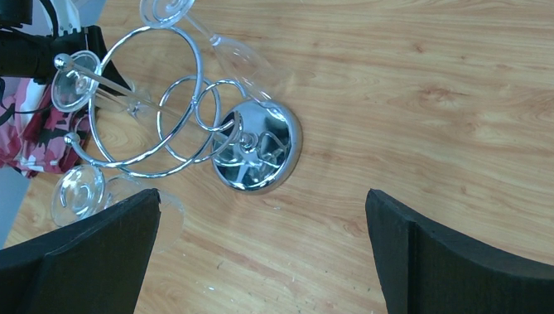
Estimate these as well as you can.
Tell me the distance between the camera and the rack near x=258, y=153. Roughly 51.3 centimetres from the viewpoint.
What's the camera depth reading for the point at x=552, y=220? Estimated at 36.9 centimetres.
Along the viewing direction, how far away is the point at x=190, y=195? 57.1 centimetres.
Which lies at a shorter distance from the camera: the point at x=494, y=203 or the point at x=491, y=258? The point at x=491, y=258.
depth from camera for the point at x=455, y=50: Somewhere near 45.2 centimetres.
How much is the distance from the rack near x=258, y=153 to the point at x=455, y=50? Around 29.3 centimetres.
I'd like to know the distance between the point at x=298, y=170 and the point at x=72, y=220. Around 29.2 centimetres.
